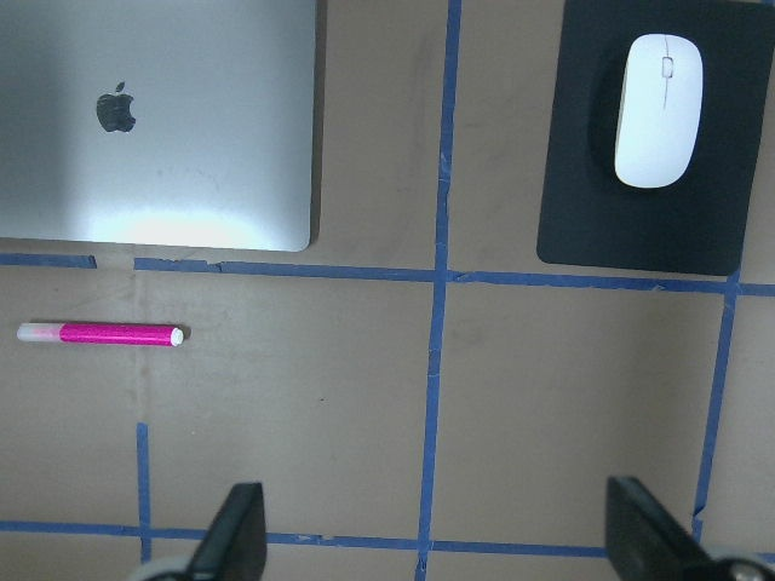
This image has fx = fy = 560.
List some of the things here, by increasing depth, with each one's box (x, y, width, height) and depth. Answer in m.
white computer mouse: [615, 34, 89, 155]; 0.412 m
silver laptop: [0, 0, 317, 251]; 0.434 m
black mouse pad: [538, 0, 237, 275]; 0.450 m
pink marker: [17, 323, 167, 23]; 0.458 m

